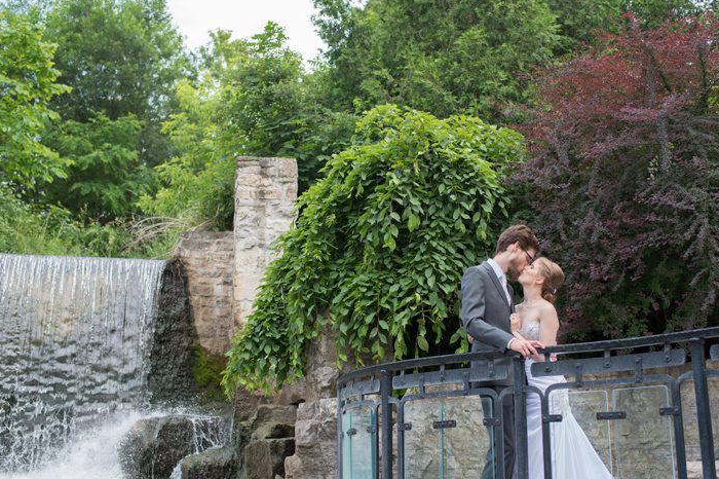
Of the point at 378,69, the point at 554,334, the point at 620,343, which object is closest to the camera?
the point at 620,343

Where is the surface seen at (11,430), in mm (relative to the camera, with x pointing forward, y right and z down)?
(11382, -4410, 2418)

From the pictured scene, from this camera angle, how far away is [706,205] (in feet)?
21.9

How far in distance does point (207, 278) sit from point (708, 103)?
26.2 feet

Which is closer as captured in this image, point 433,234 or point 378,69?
point 433,234

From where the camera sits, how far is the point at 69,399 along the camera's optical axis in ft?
39.6

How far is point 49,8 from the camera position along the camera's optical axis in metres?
32.0

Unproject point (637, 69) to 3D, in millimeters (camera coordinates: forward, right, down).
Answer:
(7486, 2321, -1419)

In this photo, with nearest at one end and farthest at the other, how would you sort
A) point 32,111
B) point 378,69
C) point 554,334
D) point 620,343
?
point 620,343 → point 554,334 → point 378,69 → point 32,111

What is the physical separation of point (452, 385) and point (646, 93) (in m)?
2.90

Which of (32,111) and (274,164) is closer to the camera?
(274,164)

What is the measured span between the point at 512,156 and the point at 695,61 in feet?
5.93

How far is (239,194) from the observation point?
11842 mm

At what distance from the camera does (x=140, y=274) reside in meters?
13.5

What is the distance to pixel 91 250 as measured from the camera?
20.2 m

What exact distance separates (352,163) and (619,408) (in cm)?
459

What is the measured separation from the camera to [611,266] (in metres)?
6.93

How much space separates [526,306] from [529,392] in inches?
36.7

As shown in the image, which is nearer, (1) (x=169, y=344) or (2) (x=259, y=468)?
(2) (x=259, y=468)

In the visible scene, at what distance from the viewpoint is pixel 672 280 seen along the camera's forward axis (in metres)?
7.05

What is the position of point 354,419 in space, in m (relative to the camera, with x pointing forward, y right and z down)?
(5.49, -0.03, 1.11)

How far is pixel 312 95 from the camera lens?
48.5ft

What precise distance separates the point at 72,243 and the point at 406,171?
14.6 metres
